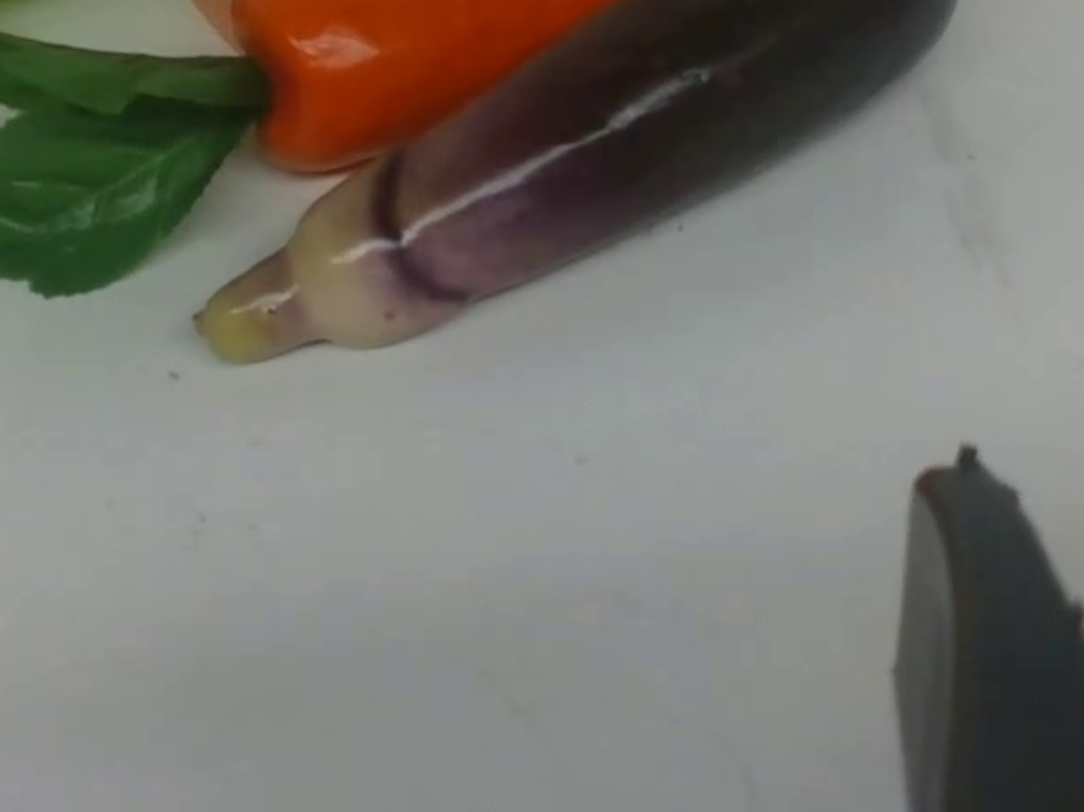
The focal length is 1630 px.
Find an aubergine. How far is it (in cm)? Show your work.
Location: (792, 15)
Edges: (532, 58), (638, 228)
Size in pixels = sqrt((638 - 532)^2 + (228 - 58)^2) = 200 px
Physical size: about 3.6 cm
Depth = focal length * physical size / size in pixels = 1630 * 3.6 / 200 = 29.3 cm
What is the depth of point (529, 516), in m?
0.26
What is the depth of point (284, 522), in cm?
26.6
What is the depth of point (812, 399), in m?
0.28
